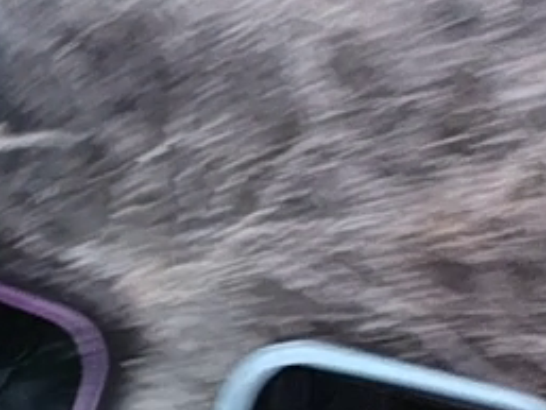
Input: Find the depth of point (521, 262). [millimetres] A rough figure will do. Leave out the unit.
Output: 156
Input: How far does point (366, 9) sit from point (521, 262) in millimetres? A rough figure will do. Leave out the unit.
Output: 65
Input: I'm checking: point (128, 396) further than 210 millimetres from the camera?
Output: No
